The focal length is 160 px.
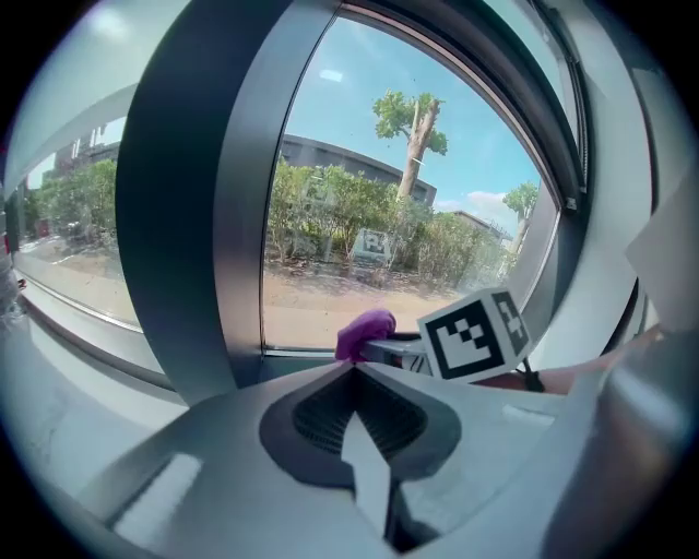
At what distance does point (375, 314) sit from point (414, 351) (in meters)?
0.096

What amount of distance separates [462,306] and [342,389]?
0.344 ft

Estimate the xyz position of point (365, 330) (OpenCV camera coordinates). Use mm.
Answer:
(19, 70, 227)

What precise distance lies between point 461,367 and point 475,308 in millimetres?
46

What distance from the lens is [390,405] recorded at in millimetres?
71

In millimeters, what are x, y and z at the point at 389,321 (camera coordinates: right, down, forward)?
(58, 63, 249)

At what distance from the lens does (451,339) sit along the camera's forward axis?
11.4 cm

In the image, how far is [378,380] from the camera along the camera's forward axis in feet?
0.265

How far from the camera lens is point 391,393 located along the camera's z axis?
0.071 metres

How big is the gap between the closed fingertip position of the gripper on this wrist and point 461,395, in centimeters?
6.8

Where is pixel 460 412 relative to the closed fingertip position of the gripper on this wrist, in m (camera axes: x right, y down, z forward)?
(0.032, -0.004, -0.065)

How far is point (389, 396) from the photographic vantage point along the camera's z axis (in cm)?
7.2

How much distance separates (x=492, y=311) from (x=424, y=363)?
0.077 metres

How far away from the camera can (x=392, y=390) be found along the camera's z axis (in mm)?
70

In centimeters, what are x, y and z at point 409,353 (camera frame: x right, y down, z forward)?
(5.9, 7.5, 15.8)

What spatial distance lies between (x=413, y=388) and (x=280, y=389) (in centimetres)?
6.4

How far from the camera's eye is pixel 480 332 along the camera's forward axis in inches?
3.89

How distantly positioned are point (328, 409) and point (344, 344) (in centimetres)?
14.9

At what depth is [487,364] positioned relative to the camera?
0.293 feet

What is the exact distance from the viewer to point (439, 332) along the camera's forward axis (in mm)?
123
